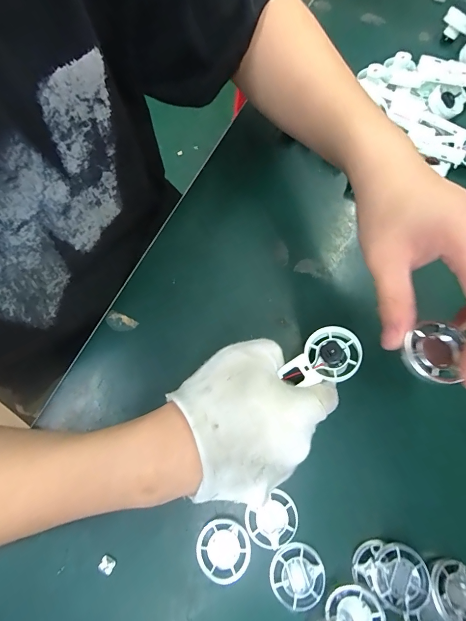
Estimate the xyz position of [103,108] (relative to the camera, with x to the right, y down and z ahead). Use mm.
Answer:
(-110, -171, 289)

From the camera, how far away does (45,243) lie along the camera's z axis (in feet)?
1.09

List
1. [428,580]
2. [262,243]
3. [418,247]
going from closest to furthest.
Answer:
1. [418,247]
2. [428,580]
3. [262,243]

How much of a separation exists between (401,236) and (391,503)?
0.22 m

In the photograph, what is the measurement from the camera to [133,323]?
324 mm

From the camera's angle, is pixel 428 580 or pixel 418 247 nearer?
pixel 418 247

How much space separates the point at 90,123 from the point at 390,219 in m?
0.26

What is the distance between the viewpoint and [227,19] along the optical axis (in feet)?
0.93

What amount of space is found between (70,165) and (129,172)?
6.8 cm

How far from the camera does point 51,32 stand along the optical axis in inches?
8.86

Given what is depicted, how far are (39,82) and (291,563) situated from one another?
15.47 inches

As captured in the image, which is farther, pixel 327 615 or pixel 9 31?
pixel 327 615

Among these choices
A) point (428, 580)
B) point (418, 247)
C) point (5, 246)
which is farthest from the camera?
point (5, 246)

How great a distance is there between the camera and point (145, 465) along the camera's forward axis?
7.89 inches

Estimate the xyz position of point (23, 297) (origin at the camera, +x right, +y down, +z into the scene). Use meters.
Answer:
(-0.202, -0.012, 0.331)

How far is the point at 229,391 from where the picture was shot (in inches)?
8.46

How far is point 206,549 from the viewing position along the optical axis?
25.3 cm

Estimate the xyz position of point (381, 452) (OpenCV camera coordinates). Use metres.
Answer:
(0.129, 0.124, 0.298)

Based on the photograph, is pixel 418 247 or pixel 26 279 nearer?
pixel 418 247

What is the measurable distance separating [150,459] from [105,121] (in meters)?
0.28

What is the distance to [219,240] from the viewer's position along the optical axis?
1.179 ft

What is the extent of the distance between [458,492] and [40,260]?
42.4cm

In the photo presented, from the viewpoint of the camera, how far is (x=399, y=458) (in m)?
0.29
